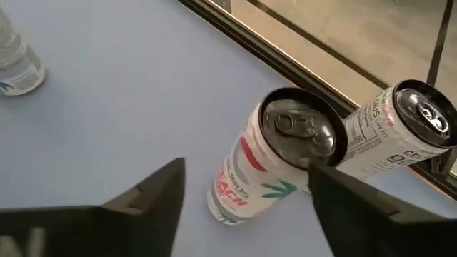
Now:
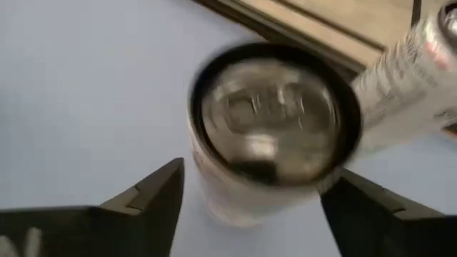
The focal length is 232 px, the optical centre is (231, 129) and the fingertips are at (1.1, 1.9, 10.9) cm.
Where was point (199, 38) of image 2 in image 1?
[232, 70]
